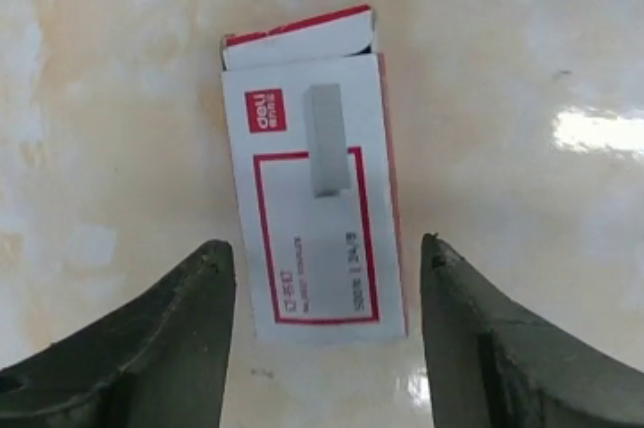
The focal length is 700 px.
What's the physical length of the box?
7.7 centimeters
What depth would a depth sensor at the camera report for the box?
16.2 centimeters
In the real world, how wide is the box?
3.8 centimeters
